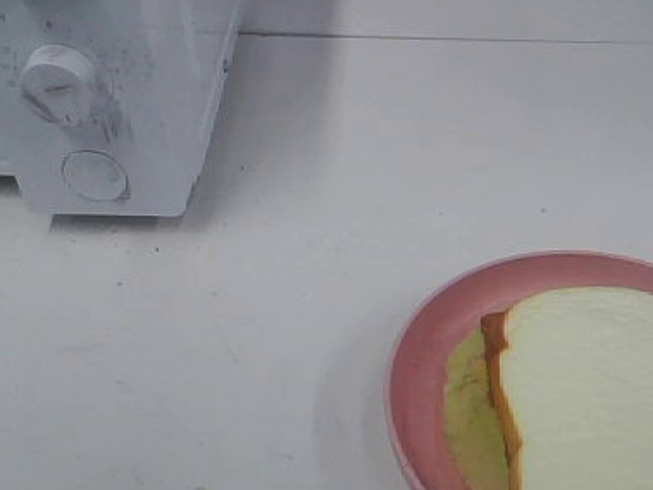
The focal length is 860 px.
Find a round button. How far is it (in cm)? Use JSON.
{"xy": [93, 175], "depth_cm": 49.3}
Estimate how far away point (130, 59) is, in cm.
43.9
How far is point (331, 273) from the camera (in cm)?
51.3
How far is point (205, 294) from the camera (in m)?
0.499
